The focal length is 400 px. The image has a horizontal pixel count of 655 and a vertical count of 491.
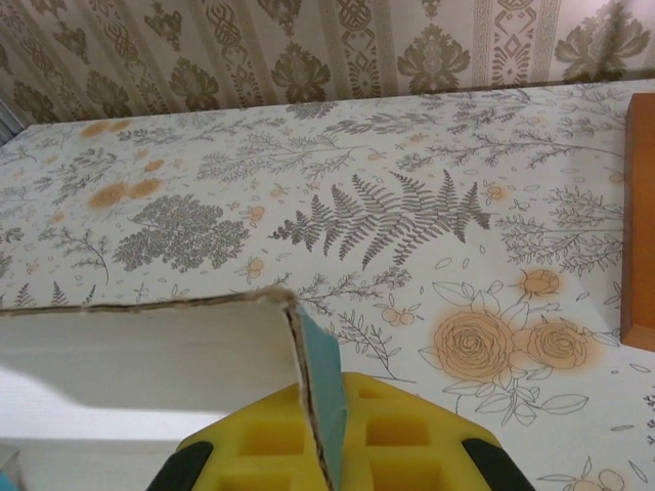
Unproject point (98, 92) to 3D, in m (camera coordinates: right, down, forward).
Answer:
(-0.311, -0.205, 0.531)

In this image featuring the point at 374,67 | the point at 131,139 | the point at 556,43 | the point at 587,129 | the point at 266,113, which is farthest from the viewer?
the point at 131,139

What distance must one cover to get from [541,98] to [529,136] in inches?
2.33

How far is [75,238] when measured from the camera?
0.36 m

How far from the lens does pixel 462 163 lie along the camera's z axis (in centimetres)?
31.4

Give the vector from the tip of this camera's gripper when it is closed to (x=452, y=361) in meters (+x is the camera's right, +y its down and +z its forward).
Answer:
(0.063, 0.026, 0.116)

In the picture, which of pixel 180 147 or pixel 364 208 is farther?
pixel 180 147

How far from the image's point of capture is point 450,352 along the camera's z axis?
21.2 cm

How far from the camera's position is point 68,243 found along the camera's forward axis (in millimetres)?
359

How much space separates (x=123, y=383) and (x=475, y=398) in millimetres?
157

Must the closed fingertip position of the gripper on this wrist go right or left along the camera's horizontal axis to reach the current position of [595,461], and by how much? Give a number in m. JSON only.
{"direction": "right", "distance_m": 0.110}

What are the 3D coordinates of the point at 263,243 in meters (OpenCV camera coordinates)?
(-0.050, -0.001, 0.302)

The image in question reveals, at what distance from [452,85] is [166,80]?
33.9 centimetres

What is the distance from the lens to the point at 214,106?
0.50 metres

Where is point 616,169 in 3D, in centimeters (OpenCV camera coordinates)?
(19.9, -5.3, 27.5)

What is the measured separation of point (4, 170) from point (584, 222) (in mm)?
628

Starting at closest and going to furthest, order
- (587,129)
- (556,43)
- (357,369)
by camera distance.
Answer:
(357,369) < (587,129) < (556,43)

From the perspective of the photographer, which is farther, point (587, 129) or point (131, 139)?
point (131, 139)

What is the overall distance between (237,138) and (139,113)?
213 millimetres

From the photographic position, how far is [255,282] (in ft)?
0.91

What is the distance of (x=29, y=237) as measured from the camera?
380mm

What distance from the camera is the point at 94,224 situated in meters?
0.37

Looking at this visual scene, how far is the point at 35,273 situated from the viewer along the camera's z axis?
33.9 cm

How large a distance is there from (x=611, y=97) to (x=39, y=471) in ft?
1.52

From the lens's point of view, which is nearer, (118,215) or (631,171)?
(631,171)

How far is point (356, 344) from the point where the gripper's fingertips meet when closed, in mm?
137

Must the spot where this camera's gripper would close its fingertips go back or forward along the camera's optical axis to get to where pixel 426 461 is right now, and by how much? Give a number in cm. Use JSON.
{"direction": "back", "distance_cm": 3.5}
